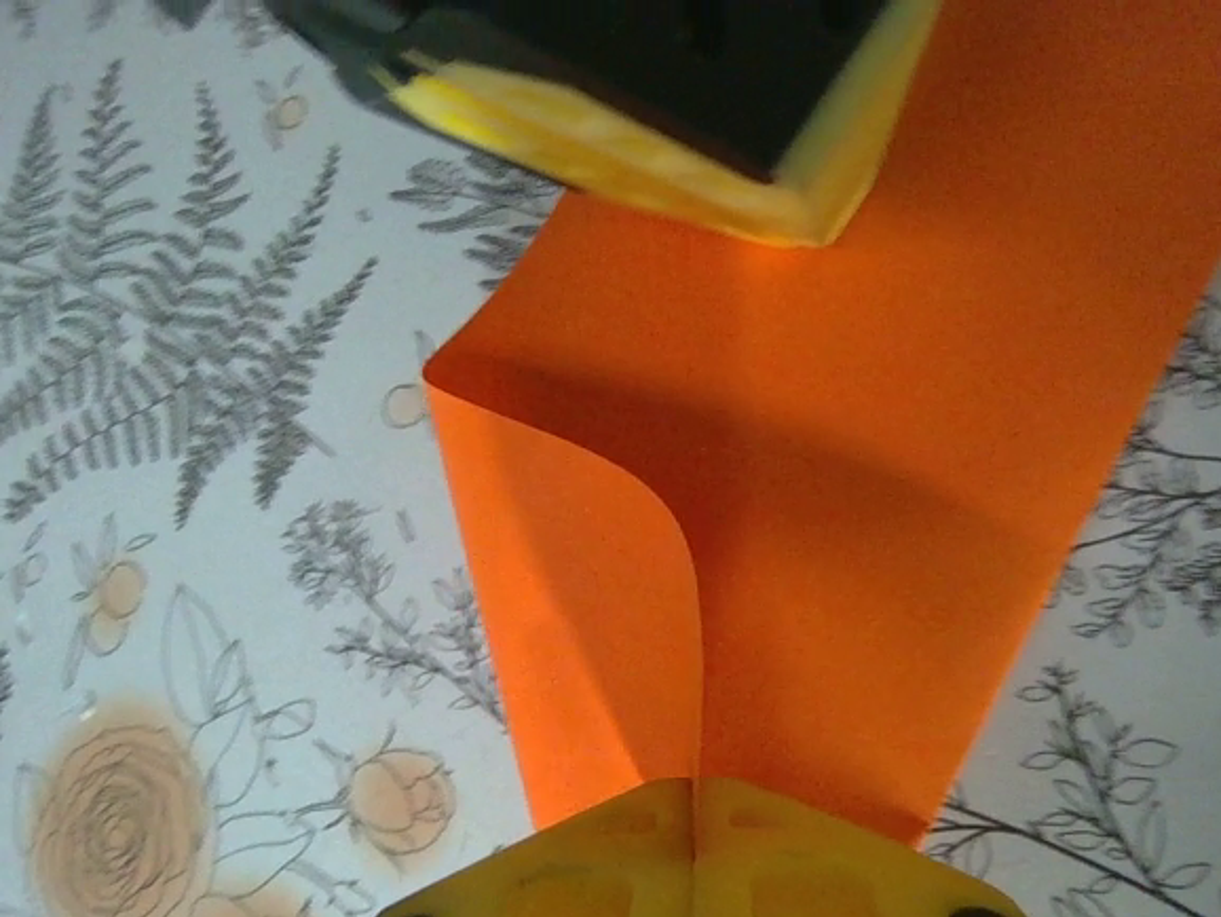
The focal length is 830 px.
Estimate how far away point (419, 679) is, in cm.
13.2
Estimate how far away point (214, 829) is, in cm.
13.8
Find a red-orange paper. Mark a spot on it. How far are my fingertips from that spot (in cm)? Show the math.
Where the fingertips would meet: at (692, 820), depth ≈ 9.3 cm
Red-orange paper: at (776, 491), depth ≈ 11.6 cm
Ahead = object depth − fingertip depth = 11.6 − 9.3 = 2.3 cm
Right of the fingertips ≈ 1.2 cm
Down from the fingertips ≈ -3.8 cm
Distance = √(ahead² + right² + down²) = √(2.3² + 1.2² + (-3.8)²) = 4.6 cm
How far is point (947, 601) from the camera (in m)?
0.109
